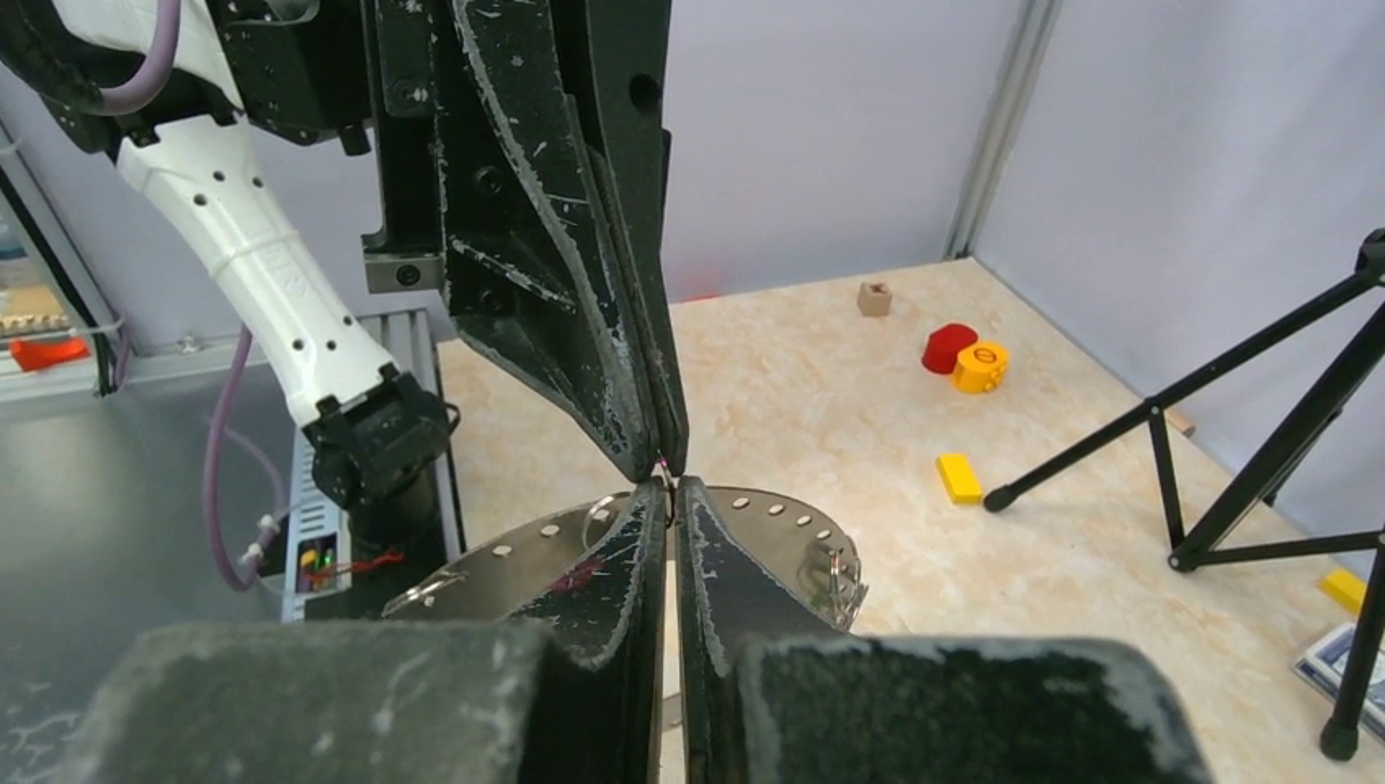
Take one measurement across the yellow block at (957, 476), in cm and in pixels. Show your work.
True span ≈ 4.8 cm
Endpoints: (946, 454), (970, 501)
Apparent span = √((970 - 946)² + (501 - 454)²) = 53 px
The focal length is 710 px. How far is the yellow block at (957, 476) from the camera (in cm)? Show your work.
Depth = focal length × true span / apparent span = 710 × 4.8 / 53 = 64.3 cm
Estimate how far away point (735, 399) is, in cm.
72.1
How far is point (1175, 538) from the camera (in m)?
0.592
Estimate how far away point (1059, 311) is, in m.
0.879
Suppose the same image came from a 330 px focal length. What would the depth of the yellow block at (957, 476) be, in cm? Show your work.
Depth = focal length × true span / apparent span = 330 × 4.8 / 53 = 29.9 cm
